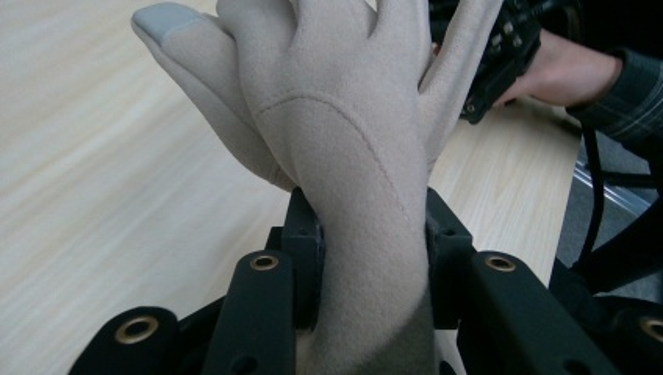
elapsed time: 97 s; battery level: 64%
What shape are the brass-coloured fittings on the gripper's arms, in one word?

Round

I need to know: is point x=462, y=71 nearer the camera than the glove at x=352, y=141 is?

no

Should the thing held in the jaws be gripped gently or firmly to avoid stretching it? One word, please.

Gently

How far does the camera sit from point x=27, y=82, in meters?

About 0.259 metres from the camera.

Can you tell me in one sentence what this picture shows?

A black gripper holds a beige glove above a light wooden table, while a person's hand holds some black equipment in the background.

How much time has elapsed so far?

97 seconds

